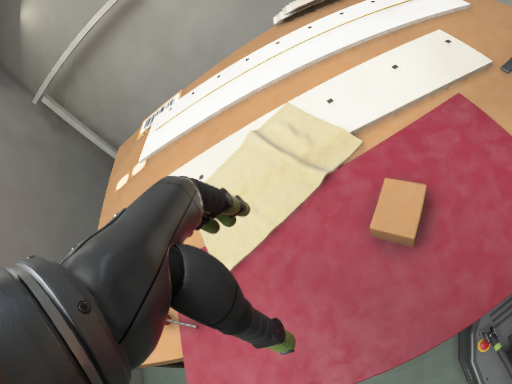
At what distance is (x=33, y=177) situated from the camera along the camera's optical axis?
136.2cm

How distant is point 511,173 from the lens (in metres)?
0.296

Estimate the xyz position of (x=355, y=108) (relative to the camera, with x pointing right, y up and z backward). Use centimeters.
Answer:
(24.9, 20.9, -57.6)

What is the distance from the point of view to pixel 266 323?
5.00 inches

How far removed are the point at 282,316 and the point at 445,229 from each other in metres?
0.328

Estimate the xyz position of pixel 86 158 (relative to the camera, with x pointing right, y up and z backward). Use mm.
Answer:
(-1579, 312, -1981)

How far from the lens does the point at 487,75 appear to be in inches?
15.90

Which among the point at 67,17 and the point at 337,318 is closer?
the point at 337,318

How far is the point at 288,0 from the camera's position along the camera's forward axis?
1646mm

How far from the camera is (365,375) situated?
0.294 m

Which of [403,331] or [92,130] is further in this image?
[92,130]

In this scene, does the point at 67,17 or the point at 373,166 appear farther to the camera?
the point at 67,17

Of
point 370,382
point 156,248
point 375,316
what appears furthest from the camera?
point 370,382

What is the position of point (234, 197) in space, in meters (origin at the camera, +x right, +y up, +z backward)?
(-0.017, -0.004, -0.198)

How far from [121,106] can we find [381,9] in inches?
83.59

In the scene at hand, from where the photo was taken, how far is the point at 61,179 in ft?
5.303

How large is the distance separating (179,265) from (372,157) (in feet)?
1.627

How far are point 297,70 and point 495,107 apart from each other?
648mm

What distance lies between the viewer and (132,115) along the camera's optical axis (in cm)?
208.0

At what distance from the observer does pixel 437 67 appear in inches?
19.30

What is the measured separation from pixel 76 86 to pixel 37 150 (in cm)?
65.9

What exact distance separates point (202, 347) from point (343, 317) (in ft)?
1.013

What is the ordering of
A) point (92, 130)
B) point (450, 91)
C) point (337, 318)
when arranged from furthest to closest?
point (92, 130) > point (450, 91) > point (337, 318)
